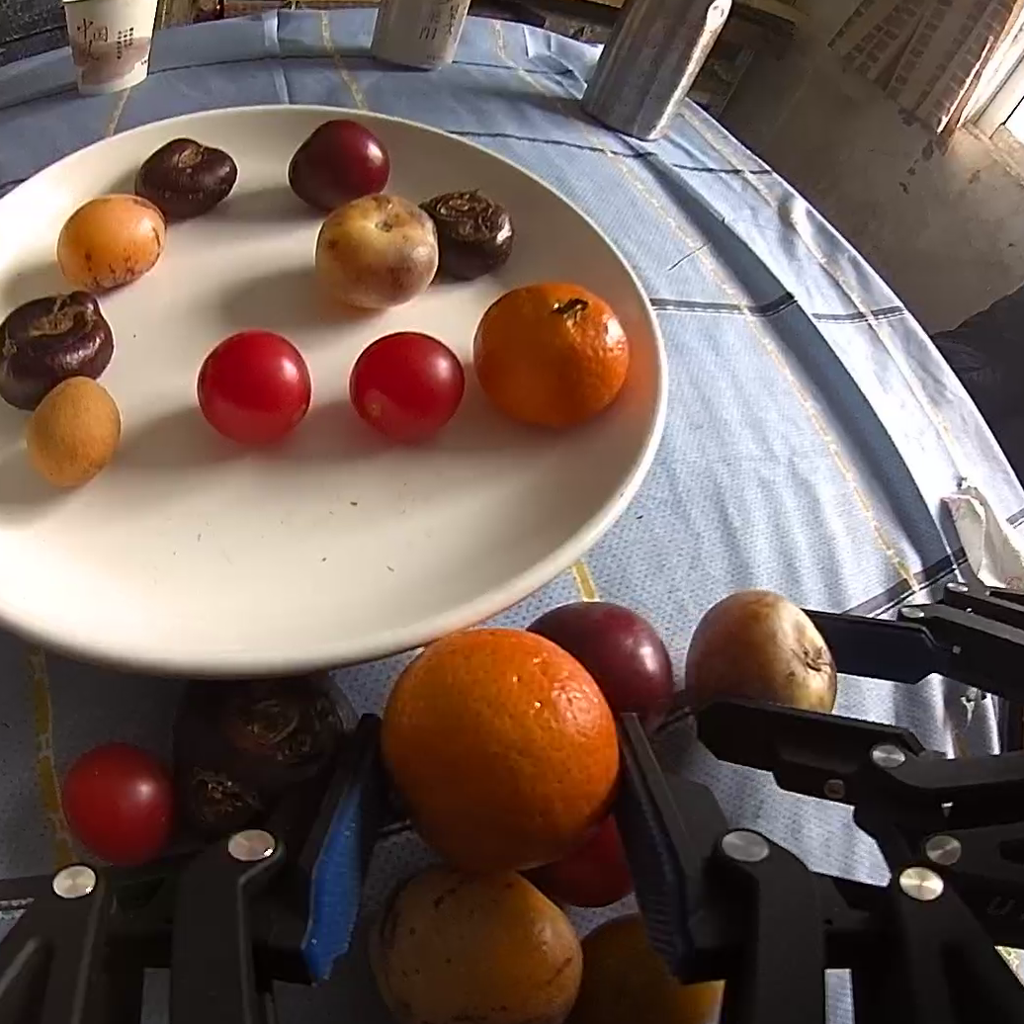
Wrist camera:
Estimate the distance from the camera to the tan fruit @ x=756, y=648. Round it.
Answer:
14 centimetres.
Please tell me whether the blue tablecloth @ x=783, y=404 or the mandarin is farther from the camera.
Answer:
The blue tablecloth.
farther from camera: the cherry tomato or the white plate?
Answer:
The white plate.
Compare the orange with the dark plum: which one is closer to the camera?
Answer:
The orange.
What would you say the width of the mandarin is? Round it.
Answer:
5 centimetres.
